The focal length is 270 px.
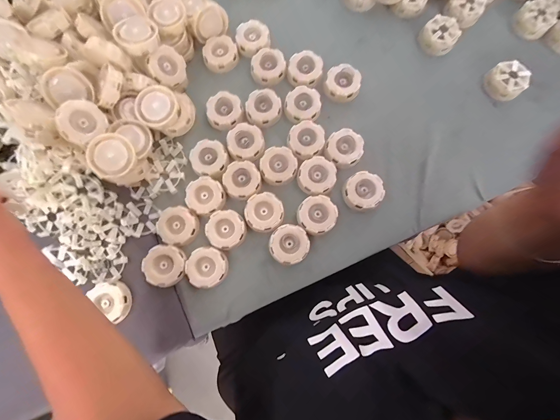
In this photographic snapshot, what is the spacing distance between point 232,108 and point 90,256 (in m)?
0.328

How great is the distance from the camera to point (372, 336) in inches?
11.33

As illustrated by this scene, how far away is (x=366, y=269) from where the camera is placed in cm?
45.1

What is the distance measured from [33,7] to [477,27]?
73.6cm

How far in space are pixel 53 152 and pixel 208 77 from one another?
285 millimetres

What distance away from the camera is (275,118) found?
1.512 ft

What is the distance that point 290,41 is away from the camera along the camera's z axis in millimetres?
630

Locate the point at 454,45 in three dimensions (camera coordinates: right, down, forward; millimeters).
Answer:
(310, -292, 490)

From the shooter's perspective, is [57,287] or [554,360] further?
[57,287]

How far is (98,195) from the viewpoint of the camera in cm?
42.5

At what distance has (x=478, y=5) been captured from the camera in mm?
472

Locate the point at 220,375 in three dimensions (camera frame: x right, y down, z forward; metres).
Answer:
(-0.106, 0.295, 0.473)

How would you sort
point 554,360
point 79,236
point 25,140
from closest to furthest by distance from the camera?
point 554,360, point 25,140, point 79,236

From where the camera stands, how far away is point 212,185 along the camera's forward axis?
0.431 metres

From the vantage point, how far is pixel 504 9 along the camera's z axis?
1.610ft

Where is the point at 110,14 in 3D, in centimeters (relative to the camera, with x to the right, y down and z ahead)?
(-25.6, -29.5, 40.2)

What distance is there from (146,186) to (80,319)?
0.231 metres

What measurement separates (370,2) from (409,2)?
0.219 ft

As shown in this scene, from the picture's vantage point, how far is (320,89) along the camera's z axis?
0.481m

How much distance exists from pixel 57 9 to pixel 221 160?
33.2cm

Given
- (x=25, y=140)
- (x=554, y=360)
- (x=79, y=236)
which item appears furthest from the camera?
(x=79, y=236)

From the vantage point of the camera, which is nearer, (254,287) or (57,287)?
(57,287)

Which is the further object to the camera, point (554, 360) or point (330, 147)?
point (330, 147)
